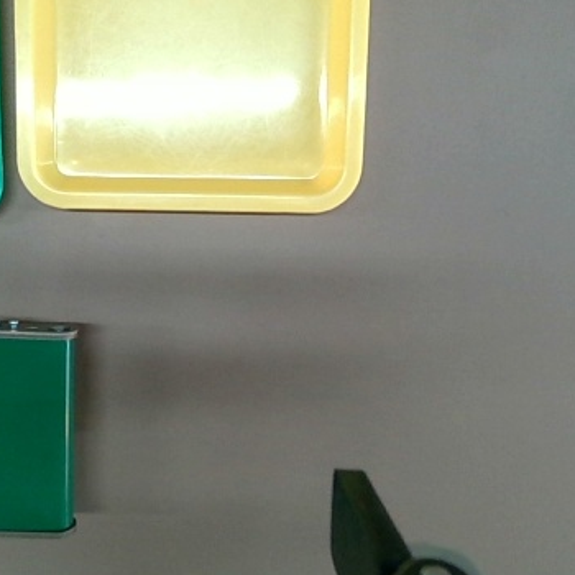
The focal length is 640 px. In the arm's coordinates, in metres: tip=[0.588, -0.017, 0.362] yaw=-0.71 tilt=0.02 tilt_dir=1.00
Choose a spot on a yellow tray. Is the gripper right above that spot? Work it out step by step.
Yellow tray: pixel (191, 4)
Where the gripper would land: (177, 284)
Gap right in the image: about 0.015 m
Gap up in the image: about 0.223 m
Image right, in the arm's axes = (cos(yaw), sin(yaw)) = (cos(-0.71), sin(-0.71)) = (0.758, -0.652)
Image up, in the arm's axes = (-sin(yaw), cos(yaw)) = (0.652, 0.758)
Move = gap right * image right + gap up * image up = 0.015 * (0.758, -0.652) + 0.223 * (0.652, 0.758) = (0.157, 0.159) m
New position = tip + move = (0.588, -0.017) + (0.157, 0.159) = (0.745, 0.142) m
Distance to move = sqrt(0.157^2 + 0.159^2) = 0.223 m
Lined up (within 0.02 m)? 0.223 >= 0.02, so no
